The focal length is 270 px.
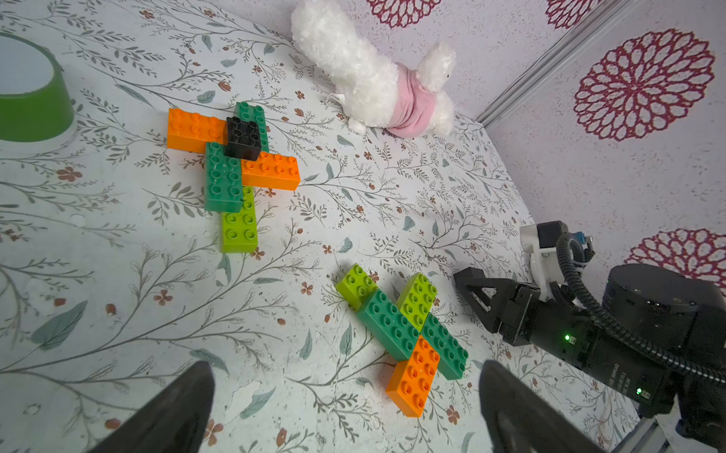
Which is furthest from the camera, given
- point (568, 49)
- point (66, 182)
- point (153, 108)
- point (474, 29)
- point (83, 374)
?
point (568, 49)

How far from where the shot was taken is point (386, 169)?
1.522ft

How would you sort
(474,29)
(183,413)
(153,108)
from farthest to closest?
(474,29)
(153,108)
(183,413)

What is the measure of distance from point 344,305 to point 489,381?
9.06 inches

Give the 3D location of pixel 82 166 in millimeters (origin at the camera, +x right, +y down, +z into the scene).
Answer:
(-248, -50, 227)

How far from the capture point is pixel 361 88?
406 mm

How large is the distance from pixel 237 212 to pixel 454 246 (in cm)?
34.9

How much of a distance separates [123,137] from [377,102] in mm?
320

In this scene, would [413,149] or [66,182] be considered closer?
[66,182]

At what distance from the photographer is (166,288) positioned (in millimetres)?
224

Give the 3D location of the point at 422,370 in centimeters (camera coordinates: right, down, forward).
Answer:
(6.0, 13.7, 28.5)

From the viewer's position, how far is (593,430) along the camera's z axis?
0.449 meters

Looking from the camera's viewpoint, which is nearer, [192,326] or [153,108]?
[192,326]

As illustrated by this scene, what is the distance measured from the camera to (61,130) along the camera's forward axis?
0.697ft

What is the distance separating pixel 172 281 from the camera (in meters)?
0.228

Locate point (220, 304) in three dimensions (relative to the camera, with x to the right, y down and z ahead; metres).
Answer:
(-0.128, 0.065, 0.241)

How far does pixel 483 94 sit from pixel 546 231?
562 mm

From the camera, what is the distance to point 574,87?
679mm

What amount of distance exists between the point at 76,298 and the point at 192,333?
3.25 inches

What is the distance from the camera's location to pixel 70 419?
0.166 m

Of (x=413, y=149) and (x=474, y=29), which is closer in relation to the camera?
(x=413, y=149)

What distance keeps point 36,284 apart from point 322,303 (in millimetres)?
221

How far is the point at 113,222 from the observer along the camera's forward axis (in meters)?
0.222
